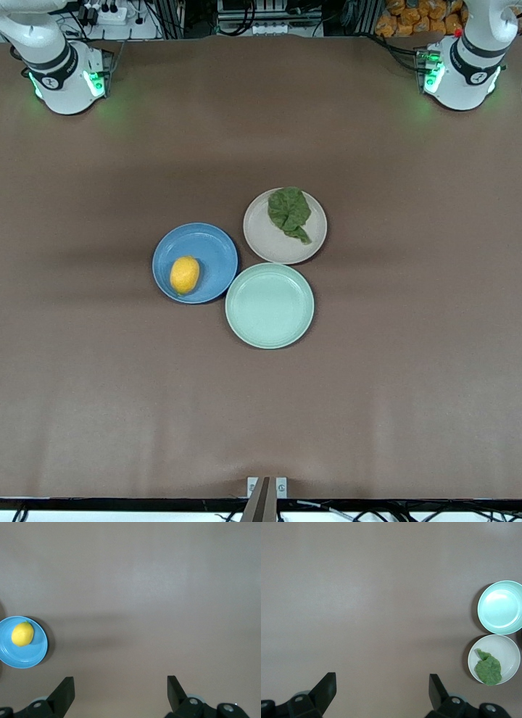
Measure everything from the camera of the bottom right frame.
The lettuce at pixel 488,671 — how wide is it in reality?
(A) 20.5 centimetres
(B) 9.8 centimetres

B

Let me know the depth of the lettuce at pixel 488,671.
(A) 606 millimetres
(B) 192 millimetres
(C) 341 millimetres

A

